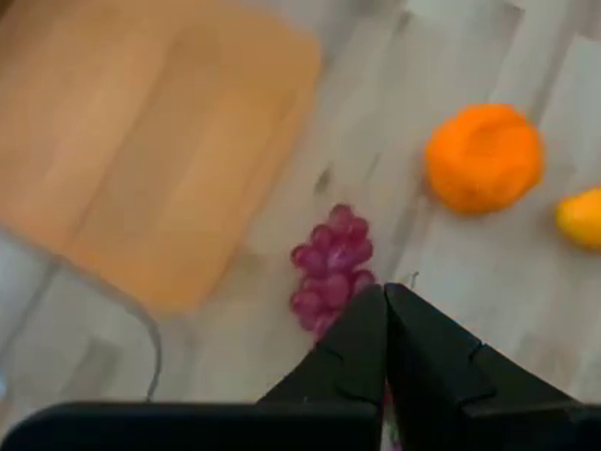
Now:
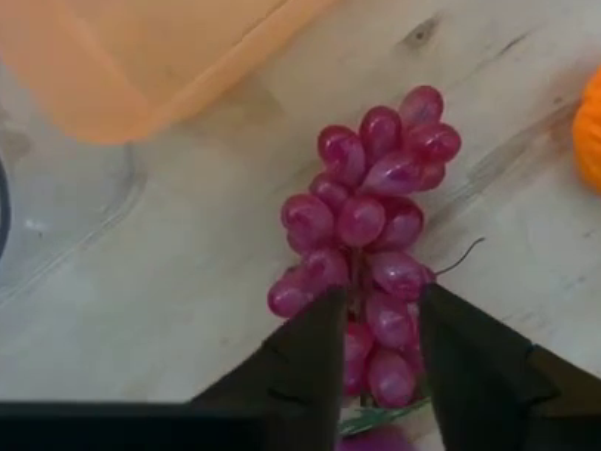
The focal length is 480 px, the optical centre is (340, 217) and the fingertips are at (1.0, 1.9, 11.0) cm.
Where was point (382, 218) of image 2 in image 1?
[346, 283]
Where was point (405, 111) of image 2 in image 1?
[331, 221]
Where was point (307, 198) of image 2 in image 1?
[301, 292]
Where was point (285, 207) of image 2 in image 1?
[290, 302]
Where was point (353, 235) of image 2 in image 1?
[335, 299]
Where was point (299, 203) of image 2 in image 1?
[297, 296]
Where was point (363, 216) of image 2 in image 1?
[335, 282]
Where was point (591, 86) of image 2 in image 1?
[428, 162]
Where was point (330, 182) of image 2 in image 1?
[309, 278]
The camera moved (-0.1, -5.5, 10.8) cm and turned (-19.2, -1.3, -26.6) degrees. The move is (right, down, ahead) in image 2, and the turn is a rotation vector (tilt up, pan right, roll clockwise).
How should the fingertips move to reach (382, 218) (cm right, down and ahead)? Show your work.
Match in image 1: (346, 283)
Lens distortion: small
With the camera's turn undone = (346, 283) rotated by (19.2, 1.3, 26.6) degrees = (363, 124)
Parallax in y = 124 - 218 = -94 px
Pixels from centre = 124 - 217 = -93 px
Depth = (focal length * move down - pixels from centre * move ahead) / parallax = (480 * (-5.5) - (-93) * 10.8) / (-94) = (-2640 - (-1004.4)) / (-94) = -1635.6 / (-94) = 17.4 cm
Right of the camera = (x - centre x) * depth / focal length = (382 - 340) * 17.4 / 480 = 1.5 cm
Down from the camera = (y - centre y) * depth / focal length = (218 - 217) * 17.4 / 480 = 0.0 cm
Offset = (right, down, depth) - fingertips = (1.5, 0.0, 17.4) - (1.0, 1.9, 11.0) = (0.5, -1.9, 6.4) cm
Would closing now pinch that exact spot? no
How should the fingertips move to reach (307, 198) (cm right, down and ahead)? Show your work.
Match in image 1: (301, 292)
Lens distortion: small
With the camera's turn undone = (301, 292) rotated by (19.2, 1.3, 26.6) degrees = (319, 112)
Parallax in y = 112 - 198 = -86 px
Pixels from centre = 112 - 217 = -105 px
Depth = (focal length * move down - pixels from centre * move ahead) / parallax = (480 * (-5.5) - (-105) * 10.8) / (-86) = (-2640 - (-1134)) / (-86) = -1506 / (-86) = 17.5 cm
Right of the camera = (x - centre x) * depth / focal length = (307 - 340) * 17.5 / 480 = -1.2 cm
Down from the camera = (y - centre y) * depth / focal length = (198 - 217) * 17.5 / 480 = -0.7 cm
Offset = (right, down, depth) - fingertips = (-1.2, -0.7, 17.5) - (1.0, 1.9, 11.0) = (-2.2, -2.6, 6.5) cm
Would closing now pinch that exact spot? no
